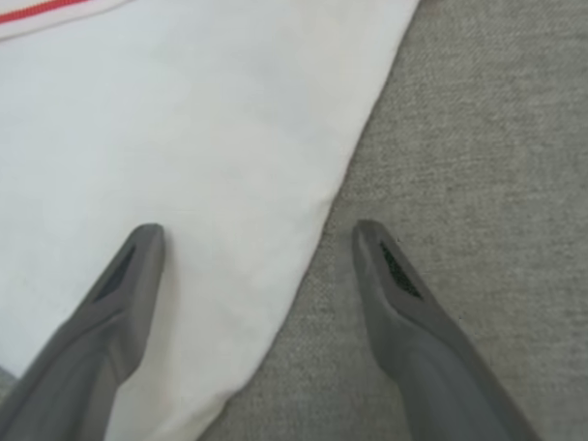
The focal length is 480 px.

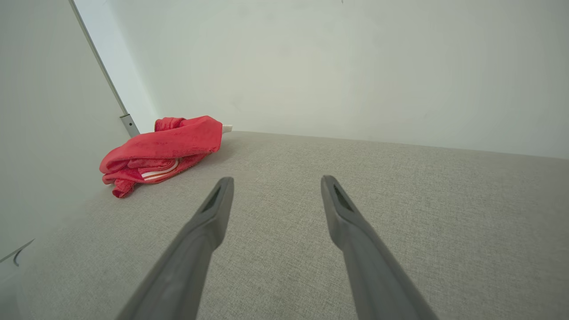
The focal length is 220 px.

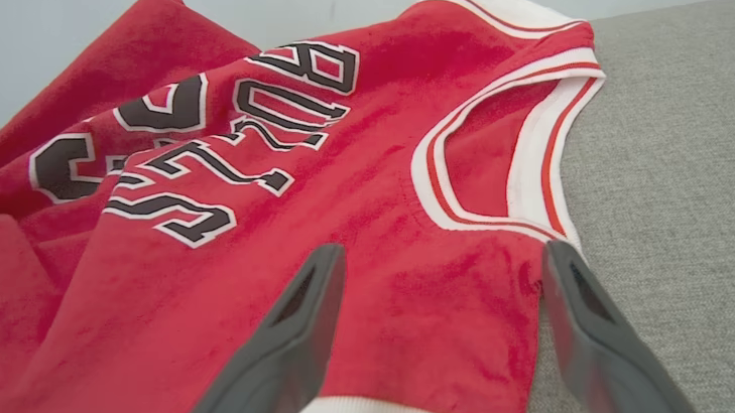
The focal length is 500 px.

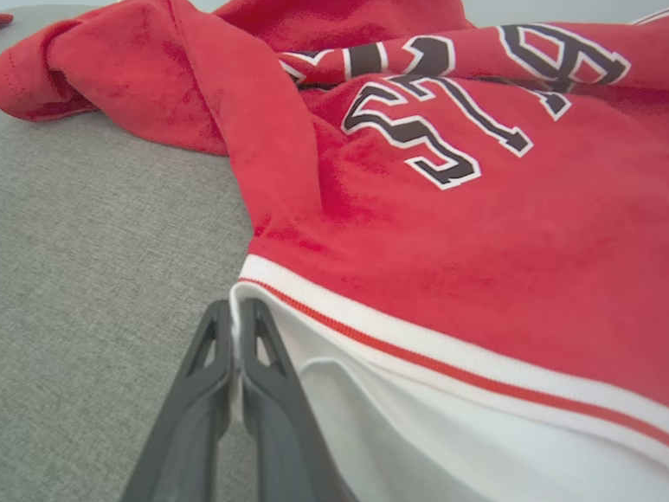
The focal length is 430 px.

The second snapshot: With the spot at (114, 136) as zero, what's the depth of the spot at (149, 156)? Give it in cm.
Estimated -61.3 cm.

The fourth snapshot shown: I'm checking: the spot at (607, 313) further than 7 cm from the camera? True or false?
True.

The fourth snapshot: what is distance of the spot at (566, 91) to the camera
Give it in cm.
Close to 22.1 cm.

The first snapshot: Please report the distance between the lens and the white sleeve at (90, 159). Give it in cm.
Looks like 11.1 cm.

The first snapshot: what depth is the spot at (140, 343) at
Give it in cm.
Its depth is about 8.7 cm.

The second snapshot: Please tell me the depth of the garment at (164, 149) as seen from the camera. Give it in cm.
About 36.4 cm.

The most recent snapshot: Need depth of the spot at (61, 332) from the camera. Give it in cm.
It's about 13.3 cm away.

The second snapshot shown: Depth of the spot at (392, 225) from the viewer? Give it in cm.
Its depth is about 20.9 cm.

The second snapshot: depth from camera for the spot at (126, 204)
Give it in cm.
35.6 cm or so.

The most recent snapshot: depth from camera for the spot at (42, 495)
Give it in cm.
It's 10.0 cm away.

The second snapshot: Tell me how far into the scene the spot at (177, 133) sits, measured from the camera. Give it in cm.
It's 36.4 cm away.

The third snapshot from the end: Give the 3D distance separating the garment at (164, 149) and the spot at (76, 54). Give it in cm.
Straight line: 89.9 cm.

